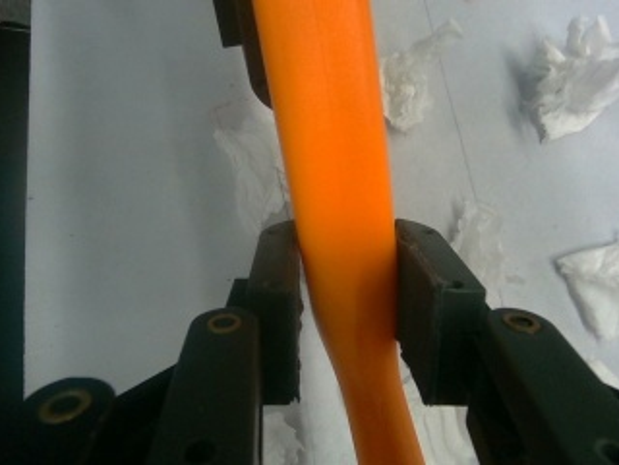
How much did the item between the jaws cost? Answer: Can't tell from the photo.
Report the depth value at the orange handle at (335, 146). A rough figure will do. Use a full sentence. Answer: The distance between the lens and the orange handle at (335, 146) is 8 cm.
Tell me how far into the scene the point at (496, 398) sits, measured from the camera. A rough figure will do. Use a full sentence. Answer: The point at (496, 398) lies at roughly 7 cm from the camera.
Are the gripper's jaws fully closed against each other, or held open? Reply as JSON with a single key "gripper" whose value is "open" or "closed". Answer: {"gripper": "open"}
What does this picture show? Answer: A dark robot gripper has its two jaws on either side of a long orange object, above a pale surface with crumpled white tissues or paper scattered on it.
